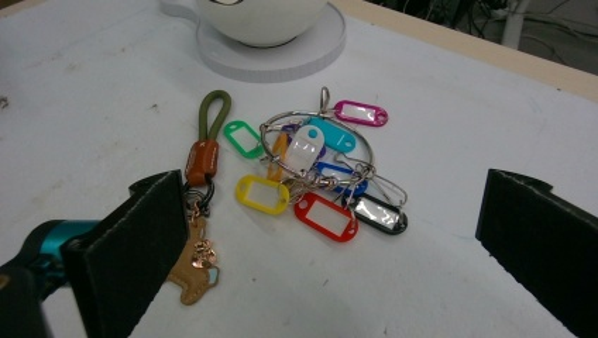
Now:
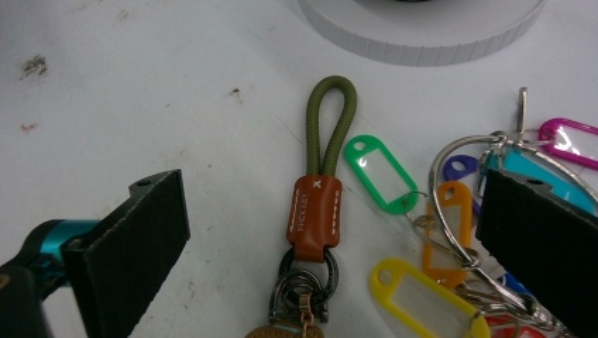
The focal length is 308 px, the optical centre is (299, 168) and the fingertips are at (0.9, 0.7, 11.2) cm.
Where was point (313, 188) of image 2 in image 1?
[200, 146]
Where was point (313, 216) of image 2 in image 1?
[200, 161]
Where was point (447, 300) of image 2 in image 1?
[272, 186]
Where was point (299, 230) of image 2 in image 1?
[191, 168]
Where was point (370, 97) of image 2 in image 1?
[241, 101]
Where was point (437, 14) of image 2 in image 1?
[279, 53]
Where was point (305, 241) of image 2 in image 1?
[195, 174]
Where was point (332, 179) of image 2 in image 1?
[212, 141]
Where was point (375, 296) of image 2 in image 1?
[238, 199]
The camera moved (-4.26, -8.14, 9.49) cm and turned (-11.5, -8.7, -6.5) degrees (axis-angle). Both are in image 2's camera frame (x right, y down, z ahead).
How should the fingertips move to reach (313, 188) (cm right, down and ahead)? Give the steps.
In image 1: (200, 146)
Lens distortion: small
With the camera's turn undone = (200, 146) rotated by (11.5, 8.7, 6.5) degrees = (253, 75)
Parallax in y = 75 - 188 = -113 px
Pixels from centre = 75 - 168 = -93 px
Depth = (focal length · move down - pixels from centre · move ahead) / parallax = (308 · (-8.14) - (-93) · 9.49) / (-113) = (-2507.12 - (-882.57)) / (-113) = -1624.55 / (-113) = 14.4 cm
Right of the camera = (x - centre x) · depth / focal length = (313 - 299) · 14.4 / 308 = 0.7 cm
Down from the camera = (y - centre y) · depth / focal length = (188 - 168) · 14.4 / 308 = 0.9 cm
From the fingertips = (right, down, depth) - fingertips = (0.7, 0.9, 14.4) - (0.9, 0.7, 11.2) = (-0.2, 0.2, 3.2) cm
Between the fingers? no
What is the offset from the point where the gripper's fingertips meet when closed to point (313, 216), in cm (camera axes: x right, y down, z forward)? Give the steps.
In image 1: (200, 161)
Lens distortion: small
With the camera's turn undone = (200, 161) rotated by (11.5, 8.7, 6.5) degrees = (252, 91)
Parallax in y = 91 - 216 = -125 px
Pixels from centre = 91 - 168 = -77 px
Depth = (focal length · move down - pixels from centre · move ahead) / parallax = (308 · (-8.14) - (-77) · 9.49) / (-125) = (-2507.12 - (-730.73)) / (-125) = -1776.39 / (-125) = 14.2 cm
Right of the camera = (x - centre x) · depth / focal length = (313 - 299) · 14.2 / 308 = 0.6 cm
Down from the camera = (y - centre y) · depth / focal length = (216 - 168) · 14.2 / 308 = 2.2 cm
From the fingertips = (right, down, depth) - fingertips = (0.6, 2.2, 14.2) - (0.9, 0.7, 11.2) = (-0.3, 1.5, 3.0) cm
Between the fingers? no
